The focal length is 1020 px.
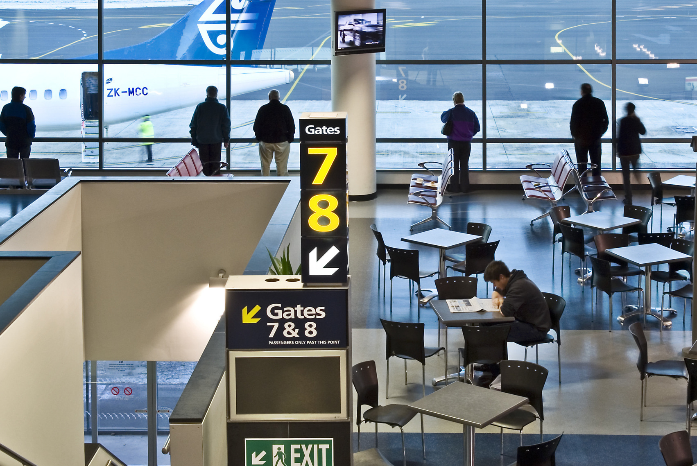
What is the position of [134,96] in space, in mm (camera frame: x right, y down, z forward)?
(-3748, -2398, 18008)

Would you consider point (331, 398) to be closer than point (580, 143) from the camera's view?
Yes

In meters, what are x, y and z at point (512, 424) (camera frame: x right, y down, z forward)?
(1.14, 1.32, 7.02)

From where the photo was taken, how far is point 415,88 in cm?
1796

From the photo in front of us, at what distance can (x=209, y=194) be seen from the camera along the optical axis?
38.6 feet

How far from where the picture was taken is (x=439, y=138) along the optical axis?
17.6 meters

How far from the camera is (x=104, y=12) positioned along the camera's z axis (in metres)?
17.8

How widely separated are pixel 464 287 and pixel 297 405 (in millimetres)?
3879

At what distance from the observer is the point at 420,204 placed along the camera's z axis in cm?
1462

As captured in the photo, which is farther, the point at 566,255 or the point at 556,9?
the point at 556,9

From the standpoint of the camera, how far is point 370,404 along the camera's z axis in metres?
7.68

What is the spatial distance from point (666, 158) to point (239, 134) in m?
7.68

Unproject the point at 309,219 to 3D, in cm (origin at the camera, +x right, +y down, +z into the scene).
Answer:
(-21, -7, 554)

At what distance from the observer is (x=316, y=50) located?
58.6ft

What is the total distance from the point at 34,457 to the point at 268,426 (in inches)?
111

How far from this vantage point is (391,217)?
1472 cm

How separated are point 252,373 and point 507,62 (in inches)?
501

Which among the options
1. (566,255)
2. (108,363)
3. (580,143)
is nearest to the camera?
(566,255)

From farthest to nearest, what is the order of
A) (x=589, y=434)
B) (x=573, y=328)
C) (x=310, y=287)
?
(x=573, y=328)
(x=589, y=434)
(x=310, y=287)

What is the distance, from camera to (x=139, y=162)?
17.8m

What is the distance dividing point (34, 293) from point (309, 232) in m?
2.95

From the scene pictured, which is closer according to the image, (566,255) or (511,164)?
(566,255)

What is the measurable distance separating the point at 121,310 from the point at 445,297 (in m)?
4.41
